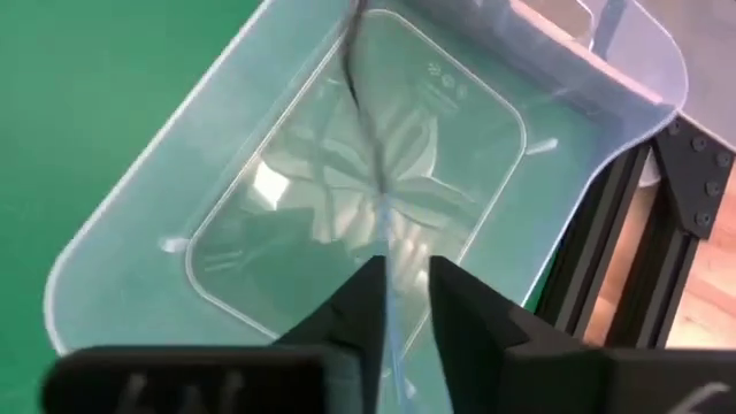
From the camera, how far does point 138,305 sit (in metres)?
0.16

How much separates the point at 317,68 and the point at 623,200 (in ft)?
0.60

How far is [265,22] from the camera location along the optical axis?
19.1 cm

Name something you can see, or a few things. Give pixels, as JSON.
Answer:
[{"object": "clear bin", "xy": [173, 248]}]

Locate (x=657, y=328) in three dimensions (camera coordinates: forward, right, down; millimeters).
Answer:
(200, 154, 65)

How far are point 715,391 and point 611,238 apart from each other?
0.20 m

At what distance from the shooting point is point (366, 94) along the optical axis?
0.630ft

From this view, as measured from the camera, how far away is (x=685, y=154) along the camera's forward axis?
21.6 centimetres

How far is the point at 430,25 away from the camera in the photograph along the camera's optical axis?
0.665 ft

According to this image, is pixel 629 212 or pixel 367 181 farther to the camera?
pixel 629 212

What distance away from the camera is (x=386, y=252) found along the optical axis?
7.33 inches

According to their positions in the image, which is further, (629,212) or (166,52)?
(629,212)

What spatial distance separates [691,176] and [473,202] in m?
0.13

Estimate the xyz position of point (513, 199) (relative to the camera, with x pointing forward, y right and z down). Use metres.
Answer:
(0.203, 0.076, -0.005)

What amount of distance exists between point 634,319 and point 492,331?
18.7 cm

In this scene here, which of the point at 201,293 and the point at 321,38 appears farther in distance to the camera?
the point at 321,38

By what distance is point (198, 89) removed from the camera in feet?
0.59

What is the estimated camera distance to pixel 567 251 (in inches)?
8.00
